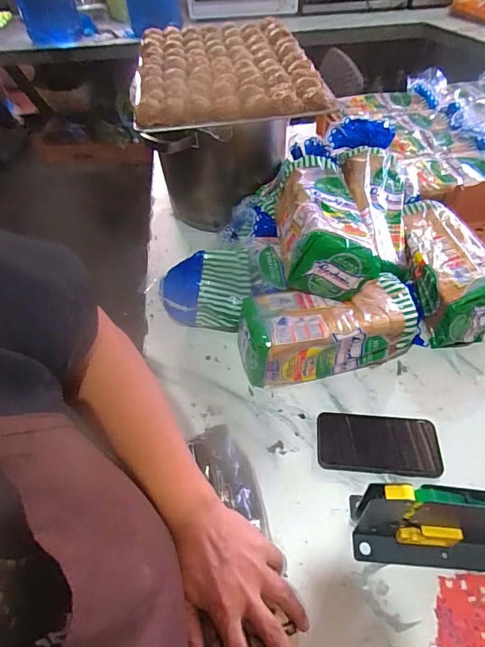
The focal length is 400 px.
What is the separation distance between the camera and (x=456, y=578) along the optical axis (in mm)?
491

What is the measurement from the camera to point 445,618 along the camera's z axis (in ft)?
1.535

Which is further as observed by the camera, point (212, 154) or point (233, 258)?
point (212, 154)

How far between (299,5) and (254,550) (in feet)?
8.811

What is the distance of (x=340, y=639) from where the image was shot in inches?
18.36

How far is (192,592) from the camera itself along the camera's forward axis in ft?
1.257

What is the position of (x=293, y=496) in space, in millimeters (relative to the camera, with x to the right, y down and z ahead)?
(69, 230, 560)

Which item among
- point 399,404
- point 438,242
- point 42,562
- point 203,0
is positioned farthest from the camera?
point 203,0

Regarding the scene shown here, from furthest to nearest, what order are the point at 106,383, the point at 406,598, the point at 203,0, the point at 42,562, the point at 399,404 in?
1. the point at 203,0
2. the point at 399,404
3. the point at 406,598
4. the point at 106,383
5. the point at 42,562

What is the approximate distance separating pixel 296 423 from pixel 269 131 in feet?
1.553

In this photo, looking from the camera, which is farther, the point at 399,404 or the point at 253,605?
the point at 399,404

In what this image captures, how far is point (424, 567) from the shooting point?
0.498 m

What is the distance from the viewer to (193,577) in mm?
384

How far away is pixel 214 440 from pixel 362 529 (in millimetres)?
217

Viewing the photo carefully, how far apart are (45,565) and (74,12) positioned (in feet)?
7.795

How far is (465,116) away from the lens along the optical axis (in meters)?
0.950

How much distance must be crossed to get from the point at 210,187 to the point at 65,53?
1.876 meters

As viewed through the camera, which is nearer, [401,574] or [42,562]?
[42,562]

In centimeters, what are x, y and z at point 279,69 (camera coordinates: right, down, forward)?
(6.7, -45.9, 68.5)

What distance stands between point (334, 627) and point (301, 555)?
0.243 ft

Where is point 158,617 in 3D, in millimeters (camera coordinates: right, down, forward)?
(-57, 202, 298)

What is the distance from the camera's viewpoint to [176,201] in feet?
2.863

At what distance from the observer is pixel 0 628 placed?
7.58 inches
